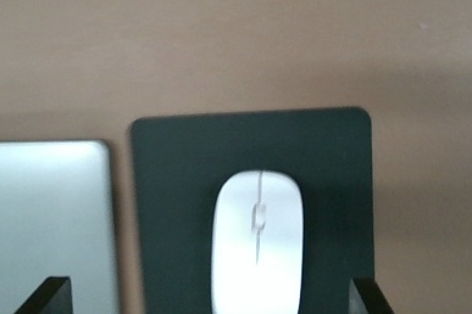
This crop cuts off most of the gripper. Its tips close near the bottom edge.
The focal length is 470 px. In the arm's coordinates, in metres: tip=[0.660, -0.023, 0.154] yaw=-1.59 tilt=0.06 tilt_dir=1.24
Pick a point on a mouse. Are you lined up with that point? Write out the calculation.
Mouse: pixel (259, 219)
Going straight down, the gripper lands at: (238, 203)
Offset right in the image ≈ 0.014 m
Offset up in the image ≈ -0.010 m
Image right, in the arm's axes = (cos(yaw), sin(yaw)) = (cos(-1.59), sin(-1.59)) = (-0.019, -1.000)
Image up, in the arm's axes = (-sin(yaw), cos(yaw)) = (1.000, -0.019)
Move = offset right * image right + offset up * image up = 0.014 * (-0.019, -1.000) + (-0.010) * (1.000, -0.019) = (-0.010, -0.014) m
Goal = tip + move = (0.660, -0.023) + (-0.010, -0.014) = (0.650, -0.037) m
Length of the move = sqrt((-0.010)^2 + (-0.014)^2) = 0.017 m
Lined up (within 0.02 m)? 0.017 < 0.02, so yes
